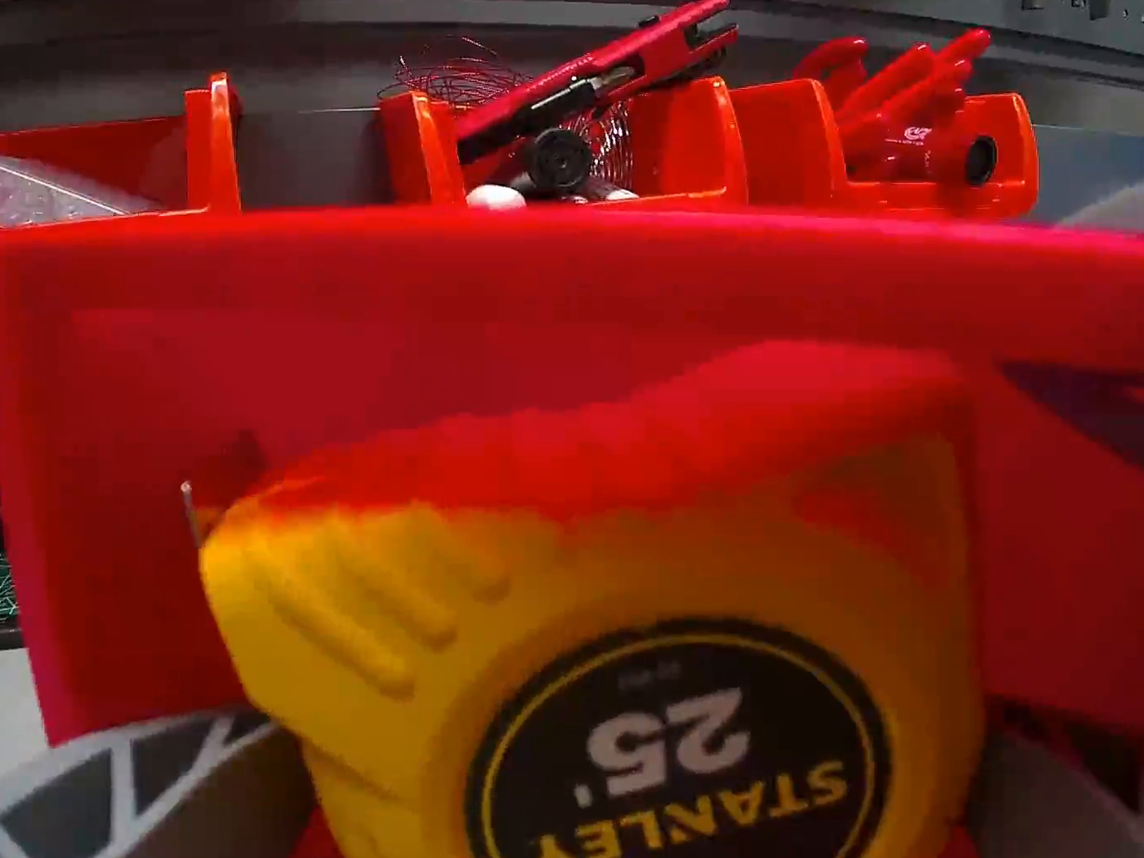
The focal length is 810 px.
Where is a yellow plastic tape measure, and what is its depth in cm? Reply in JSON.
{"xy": [627, 678], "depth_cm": 7.3}
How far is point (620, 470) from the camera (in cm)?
7.1
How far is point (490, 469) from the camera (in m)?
0.071
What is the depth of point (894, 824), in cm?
8.2
